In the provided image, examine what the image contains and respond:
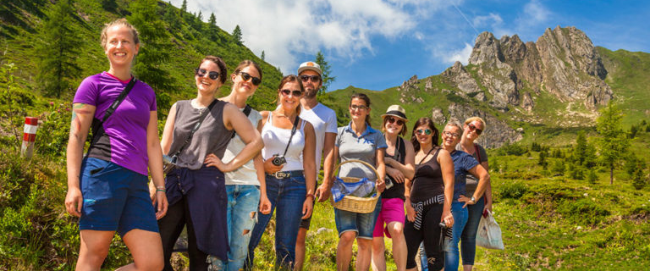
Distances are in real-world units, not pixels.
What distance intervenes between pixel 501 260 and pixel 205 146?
9.96 m

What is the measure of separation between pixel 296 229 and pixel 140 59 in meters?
21.9

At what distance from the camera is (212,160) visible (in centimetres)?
302

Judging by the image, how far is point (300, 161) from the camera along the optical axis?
12.8 ft

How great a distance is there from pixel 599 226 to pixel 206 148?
15278 millimetres

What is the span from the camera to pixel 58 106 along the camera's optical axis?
6864 millimetres

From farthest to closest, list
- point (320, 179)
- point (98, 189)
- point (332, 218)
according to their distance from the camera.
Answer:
1. point (320, 179)
2. point (332, 218)
3. point (98, 189)

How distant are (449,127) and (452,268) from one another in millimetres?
2055

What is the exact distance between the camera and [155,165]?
268 centimetres

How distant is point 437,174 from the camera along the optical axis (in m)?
4.86

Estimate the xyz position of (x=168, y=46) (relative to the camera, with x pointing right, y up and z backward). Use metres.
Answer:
(-10.00, 5.68, -22.99)

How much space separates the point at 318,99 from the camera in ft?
94.3

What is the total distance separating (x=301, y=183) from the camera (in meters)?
3.83

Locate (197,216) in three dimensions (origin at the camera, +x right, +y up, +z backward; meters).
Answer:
(-1.05, -0.67, -2.96)

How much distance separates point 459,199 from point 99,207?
4.47 meters

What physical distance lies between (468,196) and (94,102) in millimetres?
5234

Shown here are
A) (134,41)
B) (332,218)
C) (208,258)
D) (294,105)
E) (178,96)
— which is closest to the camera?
(134,41)

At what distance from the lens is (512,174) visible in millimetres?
28476

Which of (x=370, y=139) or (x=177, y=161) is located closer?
(x=177, y=161)

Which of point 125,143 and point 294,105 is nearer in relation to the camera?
point 125,143

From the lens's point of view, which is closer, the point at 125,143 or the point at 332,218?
the point at 125,143

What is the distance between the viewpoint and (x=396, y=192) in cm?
471

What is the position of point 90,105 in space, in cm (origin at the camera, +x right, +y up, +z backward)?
(-148, 19, -228)
